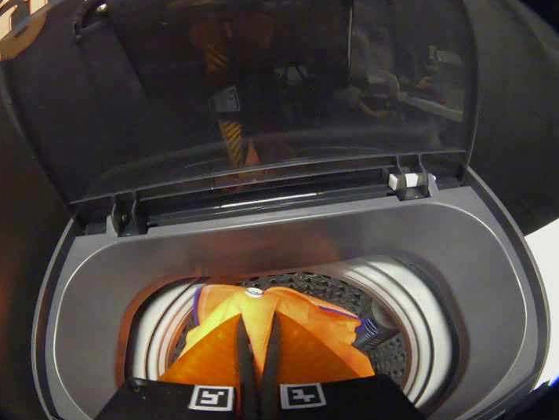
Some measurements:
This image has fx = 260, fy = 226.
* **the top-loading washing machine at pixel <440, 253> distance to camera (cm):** 17.7
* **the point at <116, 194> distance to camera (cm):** 19.0
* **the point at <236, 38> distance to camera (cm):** 12.2
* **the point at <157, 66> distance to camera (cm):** 12.8
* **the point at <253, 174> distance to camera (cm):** 18.5
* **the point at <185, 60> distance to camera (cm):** 12.9
